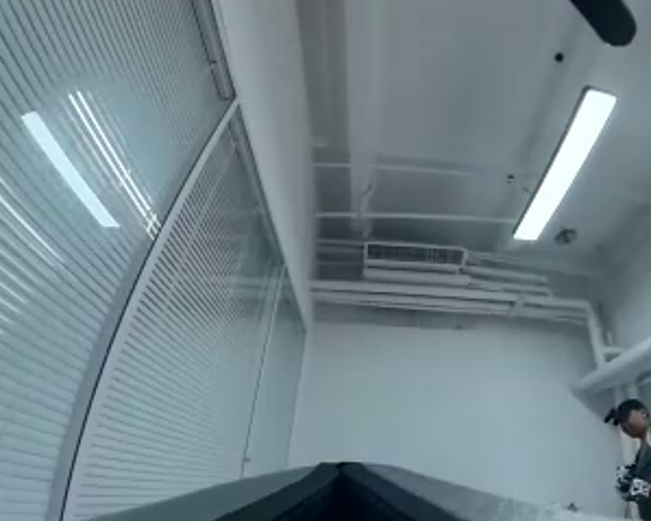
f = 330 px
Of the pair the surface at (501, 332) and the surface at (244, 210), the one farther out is the surface at (501, 332).
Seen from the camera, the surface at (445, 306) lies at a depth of 3.02 m.
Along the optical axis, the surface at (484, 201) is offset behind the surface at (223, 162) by 1.61 m.
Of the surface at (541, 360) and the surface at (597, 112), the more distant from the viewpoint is the surface at (541, 360).
